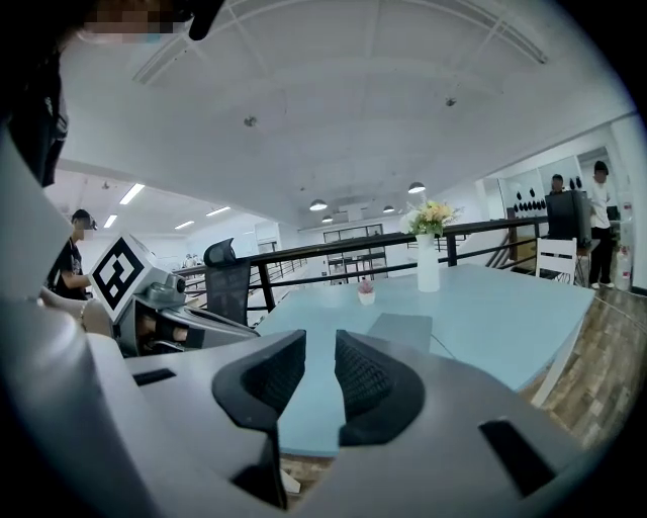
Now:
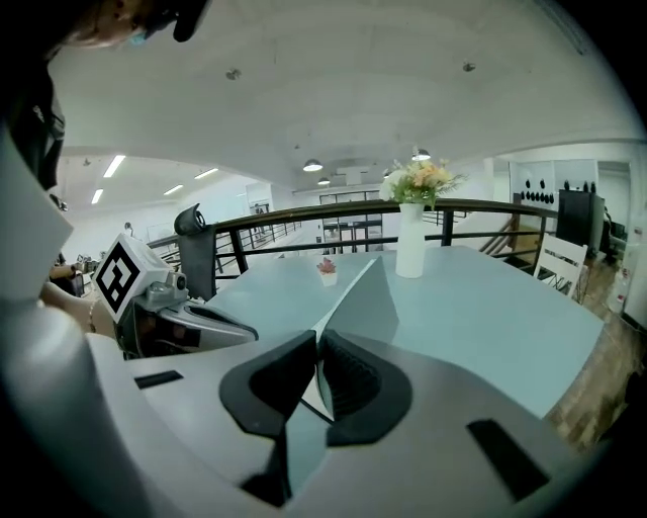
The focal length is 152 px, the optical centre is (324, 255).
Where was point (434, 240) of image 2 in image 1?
[442, 262]
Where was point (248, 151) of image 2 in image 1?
[258, 192]
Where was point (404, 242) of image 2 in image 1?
[422, 264]
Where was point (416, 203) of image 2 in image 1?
[428, 233]
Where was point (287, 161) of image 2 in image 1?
[293, 202]
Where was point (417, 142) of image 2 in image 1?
[410, 176]
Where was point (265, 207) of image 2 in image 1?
[271, 245]
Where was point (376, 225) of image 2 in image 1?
[379, 257]
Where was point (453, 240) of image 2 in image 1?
[458, 260]
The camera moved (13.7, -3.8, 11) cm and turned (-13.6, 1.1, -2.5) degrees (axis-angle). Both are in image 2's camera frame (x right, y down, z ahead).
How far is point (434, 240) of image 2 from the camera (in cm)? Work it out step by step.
In image 1: (442, 262)
Lens distortion: too large to triangulate
Depth by eye ~ 86.5 cm
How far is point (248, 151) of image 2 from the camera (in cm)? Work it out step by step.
In image 1: (258, 192)
Lens distortion: too large to triangulate
Depth by eye ~ 302.5 cm
